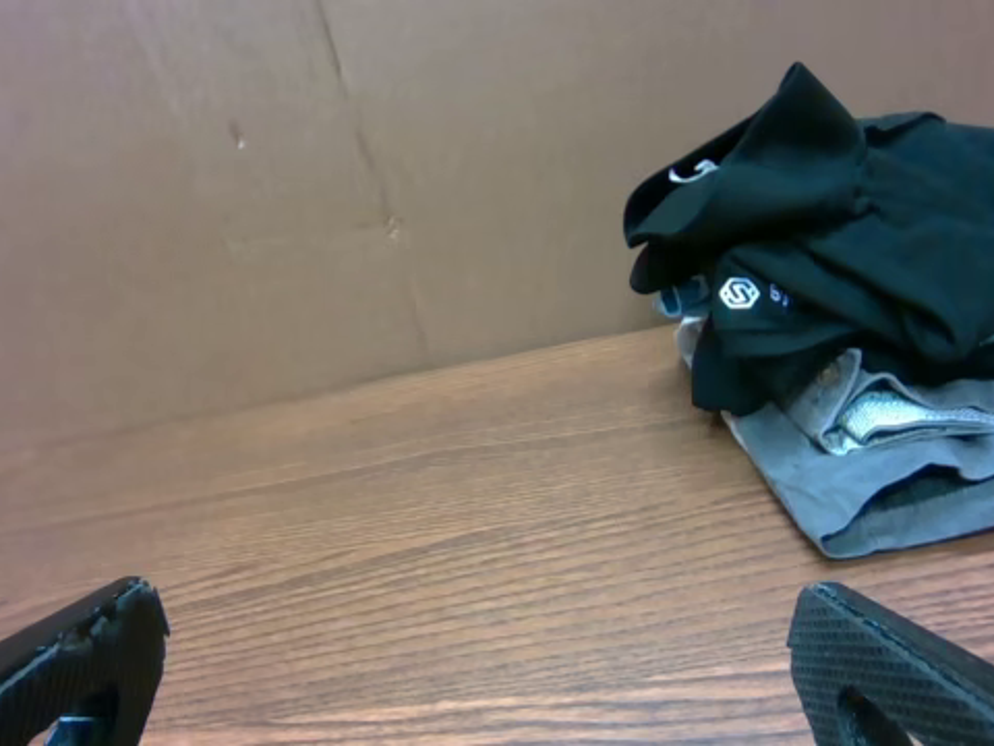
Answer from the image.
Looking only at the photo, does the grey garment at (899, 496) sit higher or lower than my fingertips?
In the photo, the grey garment at (899, 496) appears higher than the fingertips.
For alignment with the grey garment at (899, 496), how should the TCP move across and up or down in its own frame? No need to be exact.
It's 8 inches right and 5 inches down in the gripper's frame.
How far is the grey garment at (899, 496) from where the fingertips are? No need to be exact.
12 inches from the fingertips.
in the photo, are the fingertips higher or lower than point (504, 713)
The fingertips are higher in the photo.
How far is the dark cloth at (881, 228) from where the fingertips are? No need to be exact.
13 inches from the fingertips.
